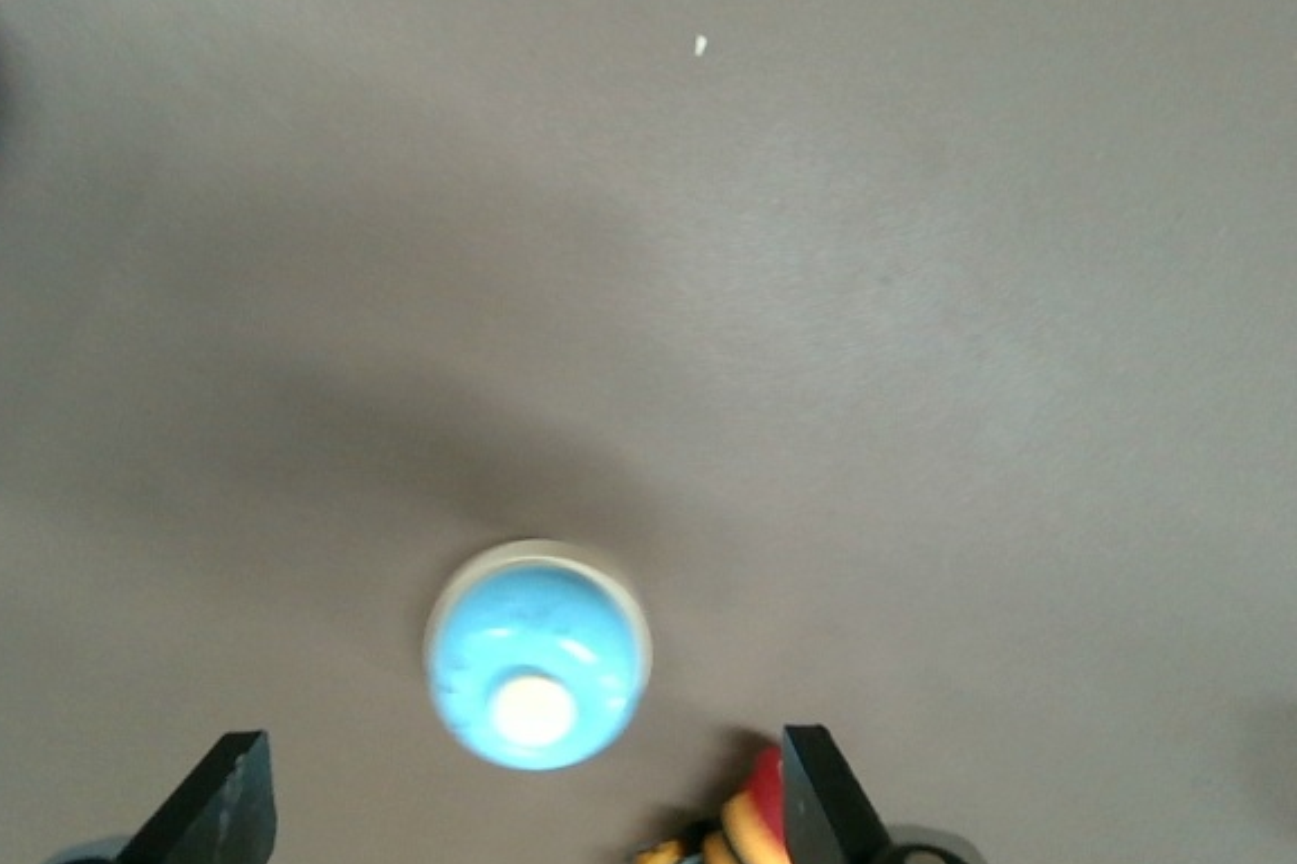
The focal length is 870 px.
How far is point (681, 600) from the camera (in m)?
0.27
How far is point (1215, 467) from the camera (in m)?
0.26
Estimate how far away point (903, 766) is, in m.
0.28
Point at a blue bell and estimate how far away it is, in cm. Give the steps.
Pixel: (535, 656)
Edge pixels: (538, 539), (538, 770)
Size in the image = 770 - 539 = 231 px
Actual size ≈ 6.4 cm
Distance = focal length · actual size / size in the image = 870 · 6.4 / 231 = 24.1 cm
